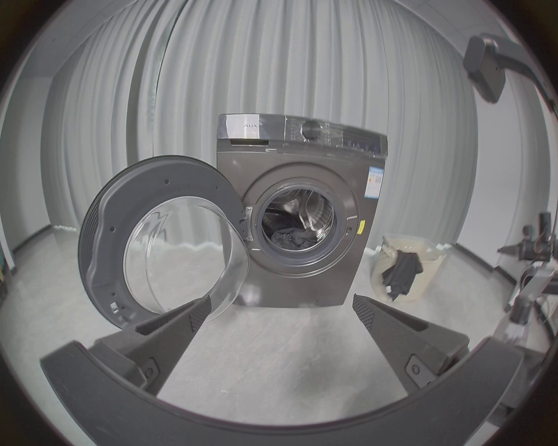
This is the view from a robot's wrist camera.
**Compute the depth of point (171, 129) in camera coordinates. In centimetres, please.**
~81.1 centimetres

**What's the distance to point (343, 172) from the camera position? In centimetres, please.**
~46.4 centimetres

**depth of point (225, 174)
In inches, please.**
~18.3 inches

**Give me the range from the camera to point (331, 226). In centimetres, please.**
~59.5 centimetres

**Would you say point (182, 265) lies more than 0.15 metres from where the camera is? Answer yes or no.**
yes

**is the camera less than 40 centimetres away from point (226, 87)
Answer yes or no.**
no

